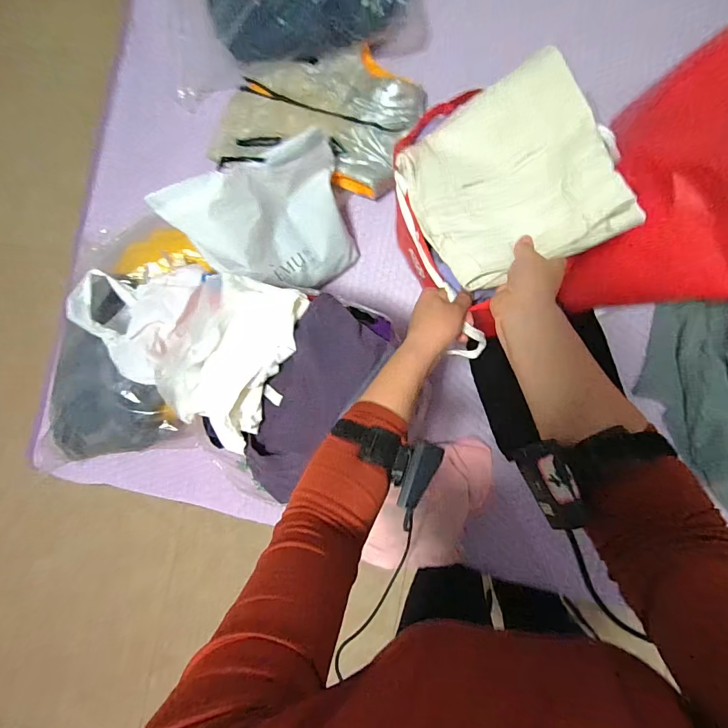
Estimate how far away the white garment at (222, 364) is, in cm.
56.3
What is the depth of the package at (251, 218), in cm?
74.9
